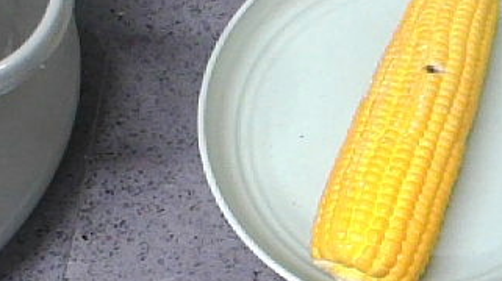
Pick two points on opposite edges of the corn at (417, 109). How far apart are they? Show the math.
Physical size ≈ 4.5 cm
Edges: (369, 91), (470, 129)
Apparent size = √((470 - 369)² + (129 - 91)²) = 108 px
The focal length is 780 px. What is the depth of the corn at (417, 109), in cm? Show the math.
Depth = focal length · physical size / apparent size = 780 · 4.5 / 108 = 32.5 cm
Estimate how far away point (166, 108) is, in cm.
38.8
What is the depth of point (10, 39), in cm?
28.7
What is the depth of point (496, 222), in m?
0.345
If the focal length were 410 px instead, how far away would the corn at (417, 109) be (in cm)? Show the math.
Depth = focal length · physical size / apparent size = 410 · 4.5 / 108 = 17.1 cm
